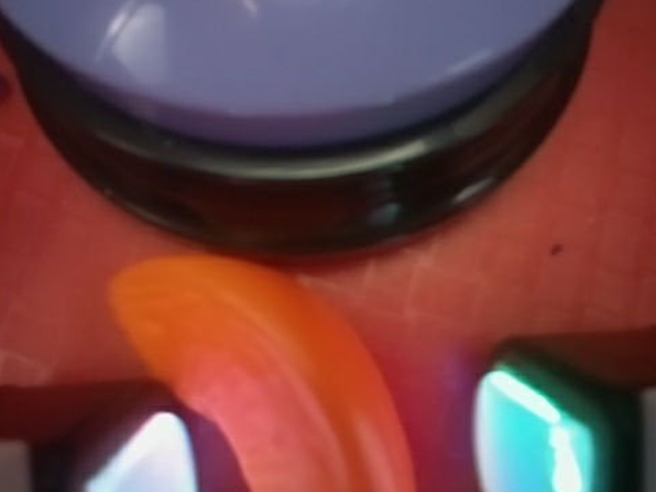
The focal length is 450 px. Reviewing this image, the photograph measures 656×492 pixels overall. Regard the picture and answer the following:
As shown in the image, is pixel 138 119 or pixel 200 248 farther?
pixel 200 248

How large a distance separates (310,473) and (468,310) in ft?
0.107

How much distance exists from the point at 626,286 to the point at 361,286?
0.042 meters

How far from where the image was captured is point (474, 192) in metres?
0.060

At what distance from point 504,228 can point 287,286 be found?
0.113ft

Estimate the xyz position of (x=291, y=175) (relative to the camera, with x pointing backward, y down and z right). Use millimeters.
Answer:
(-47, -7, -4)

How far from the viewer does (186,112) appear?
4.1cm

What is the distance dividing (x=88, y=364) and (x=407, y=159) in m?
0.054

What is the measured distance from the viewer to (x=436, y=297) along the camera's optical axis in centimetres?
6.7

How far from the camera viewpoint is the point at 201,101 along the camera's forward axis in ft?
0.131

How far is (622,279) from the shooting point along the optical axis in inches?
2.68

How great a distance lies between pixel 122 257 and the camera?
0.222 feet

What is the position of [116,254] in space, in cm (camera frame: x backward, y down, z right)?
(-6.8, 0.1, -3.2)

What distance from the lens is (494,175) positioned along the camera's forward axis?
0.197ft

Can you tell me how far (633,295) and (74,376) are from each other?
0.086 meters

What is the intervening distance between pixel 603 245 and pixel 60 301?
8.4 centimetres

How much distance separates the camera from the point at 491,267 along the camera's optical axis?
6.8 centimetres

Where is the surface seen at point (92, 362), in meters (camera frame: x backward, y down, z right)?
(-0.065, 0.017, -0.035)

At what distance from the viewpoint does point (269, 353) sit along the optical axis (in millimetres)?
65
